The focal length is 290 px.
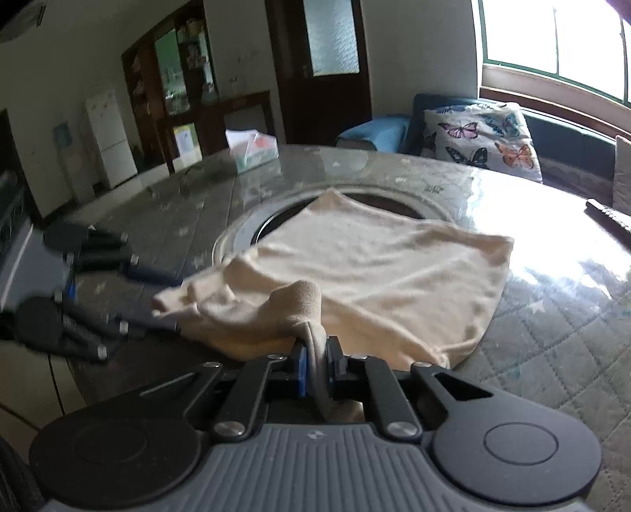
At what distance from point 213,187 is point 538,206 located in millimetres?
618

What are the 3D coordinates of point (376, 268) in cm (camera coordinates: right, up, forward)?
(6.4, 0.5, 30.1)

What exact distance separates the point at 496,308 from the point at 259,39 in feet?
8.933

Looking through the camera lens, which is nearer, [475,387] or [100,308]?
[475,387]

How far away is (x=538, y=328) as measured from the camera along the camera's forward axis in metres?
0.208

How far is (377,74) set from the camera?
5.481 feet

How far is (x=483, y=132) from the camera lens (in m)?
1.204

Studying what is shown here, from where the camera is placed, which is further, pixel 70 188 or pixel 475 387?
pixel 70 188

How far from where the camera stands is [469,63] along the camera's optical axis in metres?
1.289

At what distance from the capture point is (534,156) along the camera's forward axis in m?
1.129

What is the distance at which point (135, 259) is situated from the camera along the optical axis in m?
0.232

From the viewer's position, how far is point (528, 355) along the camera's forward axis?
19.1cm

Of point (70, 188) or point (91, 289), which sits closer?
point (91, 289)

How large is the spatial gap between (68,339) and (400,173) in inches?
21.33

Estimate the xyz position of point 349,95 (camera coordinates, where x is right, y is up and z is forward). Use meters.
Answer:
(0.269, 1.426, 2.020)

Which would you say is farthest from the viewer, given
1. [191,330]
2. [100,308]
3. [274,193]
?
[274,193]

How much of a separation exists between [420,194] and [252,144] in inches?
15.20

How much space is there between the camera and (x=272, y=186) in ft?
1.702

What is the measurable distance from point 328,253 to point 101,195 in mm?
4454

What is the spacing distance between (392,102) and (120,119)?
3.646m

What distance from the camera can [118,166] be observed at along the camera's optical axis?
3290 mm

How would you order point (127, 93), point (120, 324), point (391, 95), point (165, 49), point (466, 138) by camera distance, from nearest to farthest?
point (120, 324), point (466, 138), point (391, 95), point (165, 49), point (127, 93)

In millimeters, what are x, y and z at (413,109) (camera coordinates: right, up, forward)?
(617, 1033, 1565)
